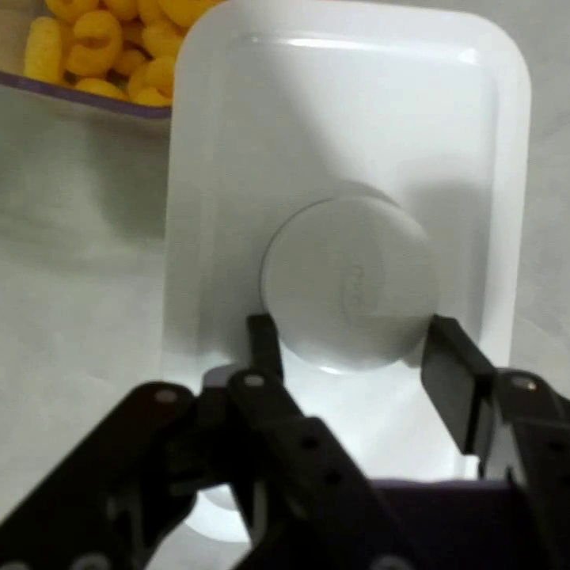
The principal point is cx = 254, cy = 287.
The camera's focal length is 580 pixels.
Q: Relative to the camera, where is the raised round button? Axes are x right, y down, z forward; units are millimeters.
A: (29, -5, 173)
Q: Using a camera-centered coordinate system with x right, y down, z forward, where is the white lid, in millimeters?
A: (37, -54, 178)
